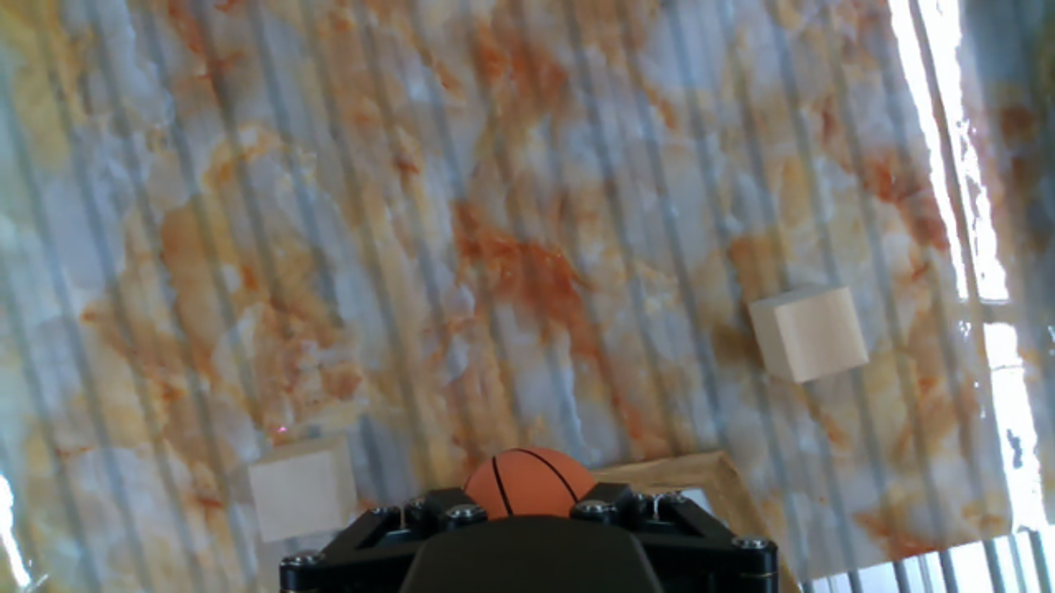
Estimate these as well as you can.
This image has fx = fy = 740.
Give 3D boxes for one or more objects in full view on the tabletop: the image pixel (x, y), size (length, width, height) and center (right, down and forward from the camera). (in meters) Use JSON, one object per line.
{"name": "white cube", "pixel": [307, 488], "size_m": [0.066, 0.065, 0.062], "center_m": [-0.167, 0.140, 0.573]}
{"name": "white cube", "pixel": [808, 333], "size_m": [0.068, 0.066, 0.060], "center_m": [0.213, 0.026, 0.584]}

